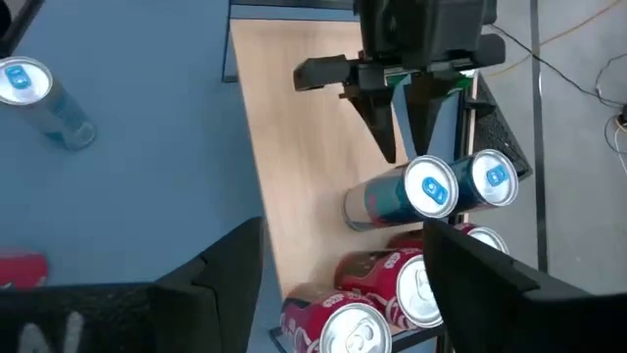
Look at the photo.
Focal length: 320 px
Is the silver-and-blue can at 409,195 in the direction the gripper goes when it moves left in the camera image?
no

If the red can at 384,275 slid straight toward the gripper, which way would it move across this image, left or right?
left

